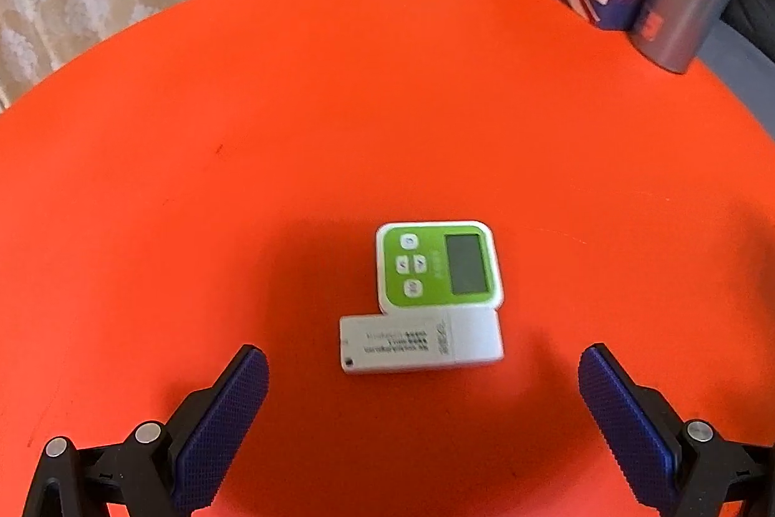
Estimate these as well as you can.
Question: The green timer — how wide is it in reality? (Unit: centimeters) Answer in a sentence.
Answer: Side to side, the width of the green timer is about 4.8 centimetres.

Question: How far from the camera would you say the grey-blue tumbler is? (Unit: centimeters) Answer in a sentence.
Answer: The range from the camera to the grey-blue tumbler is 23.1 centimetres.

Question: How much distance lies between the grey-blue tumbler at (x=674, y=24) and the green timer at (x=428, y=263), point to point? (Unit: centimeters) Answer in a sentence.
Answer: The real-world distance between the grey-blue tumbler at (x=674, y=24) and the green timer at (x=428, y=263) is approximately 29.7 centimetres.

